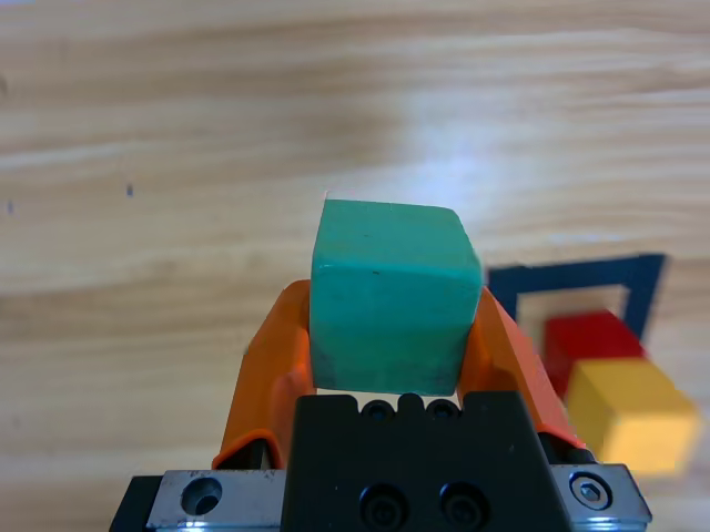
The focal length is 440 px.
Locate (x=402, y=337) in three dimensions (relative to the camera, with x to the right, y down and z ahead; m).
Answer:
(0.012, 0.017, 0.109)

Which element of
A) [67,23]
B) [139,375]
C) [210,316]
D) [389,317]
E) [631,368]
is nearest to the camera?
[389,317]

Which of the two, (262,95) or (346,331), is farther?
(262,95)

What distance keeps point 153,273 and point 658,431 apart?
27.0 centimetres

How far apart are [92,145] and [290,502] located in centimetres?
22.0

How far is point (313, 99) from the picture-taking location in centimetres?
20.7

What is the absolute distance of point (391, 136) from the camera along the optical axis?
21.5 cm

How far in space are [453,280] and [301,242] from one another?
150mm

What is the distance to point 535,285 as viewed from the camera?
253 millimetres

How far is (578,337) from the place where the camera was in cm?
24.5

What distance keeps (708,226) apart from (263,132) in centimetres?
24.3

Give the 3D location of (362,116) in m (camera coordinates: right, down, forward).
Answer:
(0.004, -0.074, 0.211)

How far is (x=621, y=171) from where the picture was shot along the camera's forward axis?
0.729 ft

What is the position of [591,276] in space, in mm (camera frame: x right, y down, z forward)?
(137, 4, 251)

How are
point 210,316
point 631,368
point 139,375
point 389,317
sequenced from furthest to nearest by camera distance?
point 139,375
point 210,316
point 631,368
point 389,317

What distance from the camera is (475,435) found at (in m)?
0.070

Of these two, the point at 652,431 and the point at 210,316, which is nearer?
the point at 652,431

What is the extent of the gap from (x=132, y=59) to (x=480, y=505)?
224 millimetres

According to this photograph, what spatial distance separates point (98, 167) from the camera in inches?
8.74

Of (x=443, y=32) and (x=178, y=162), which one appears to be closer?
(x=443, y=32)

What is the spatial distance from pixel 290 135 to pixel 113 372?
19.6 cm

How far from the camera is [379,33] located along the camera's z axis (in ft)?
0.637

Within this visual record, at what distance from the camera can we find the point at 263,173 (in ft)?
0.733
